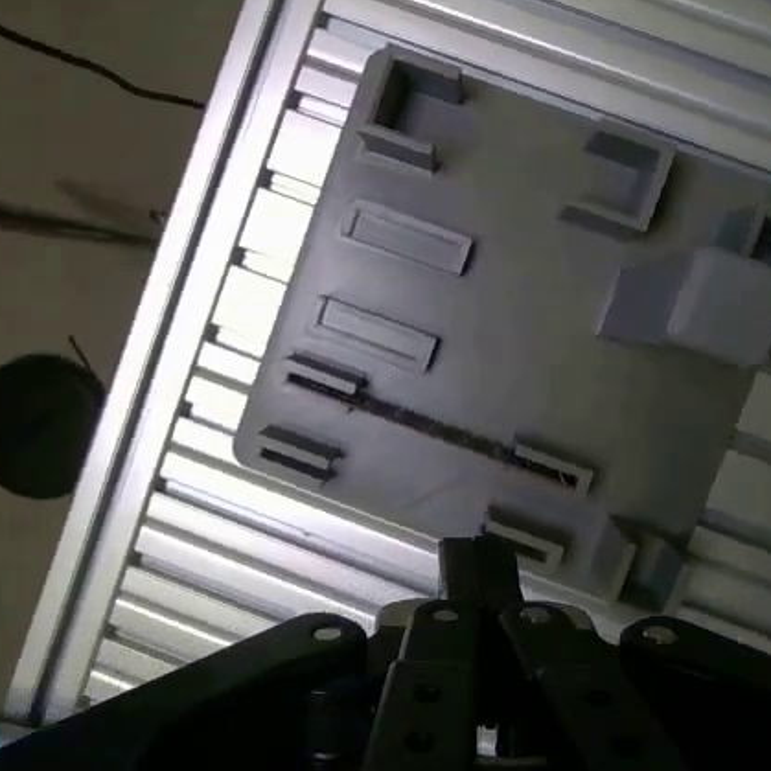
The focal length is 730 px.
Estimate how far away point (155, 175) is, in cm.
115.6
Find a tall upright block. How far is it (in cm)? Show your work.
Position in the image: (700, 304)
Edges: (686, 348), (707, 247)
Span in the image = sqrt((707 - 686)**2 + (348 - 247)**2) = 103 px
Actual span ~ 2.8 cm
Distance = focal length * actual span / span in the image = 730 * 2.8 / 103 = 19.8 cm
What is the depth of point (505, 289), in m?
0.334
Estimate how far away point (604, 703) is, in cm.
9.1
